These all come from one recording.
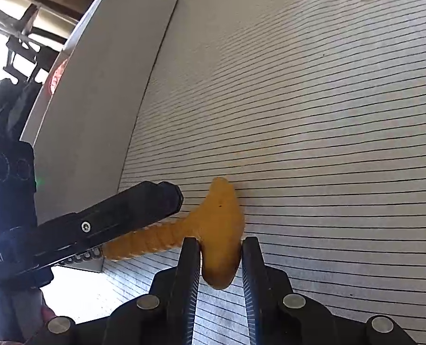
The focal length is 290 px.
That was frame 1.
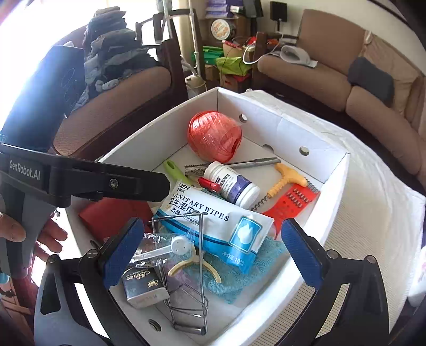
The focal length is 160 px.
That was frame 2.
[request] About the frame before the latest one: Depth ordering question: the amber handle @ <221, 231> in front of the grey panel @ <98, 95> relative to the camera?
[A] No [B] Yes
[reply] [B]
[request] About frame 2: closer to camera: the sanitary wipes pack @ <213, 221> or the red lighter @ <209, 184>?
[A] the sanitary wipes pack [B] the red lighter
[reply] [A]
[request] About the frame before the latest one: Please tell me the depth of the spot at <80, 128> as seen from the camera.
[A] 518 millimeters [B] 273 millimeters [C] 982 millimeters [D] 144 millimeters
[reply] [B]
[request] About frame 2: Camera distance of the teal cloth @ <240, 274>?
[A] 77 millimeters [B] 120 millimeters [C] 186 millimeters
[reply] [C]
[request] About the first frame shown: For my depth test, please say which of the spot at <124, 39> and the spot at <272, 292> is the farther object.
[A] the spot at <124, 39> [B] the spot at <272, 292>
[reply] [A]
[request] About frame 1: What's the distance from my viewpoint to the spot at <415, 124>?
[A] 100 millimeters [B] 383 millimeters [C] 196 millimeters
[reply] [A]
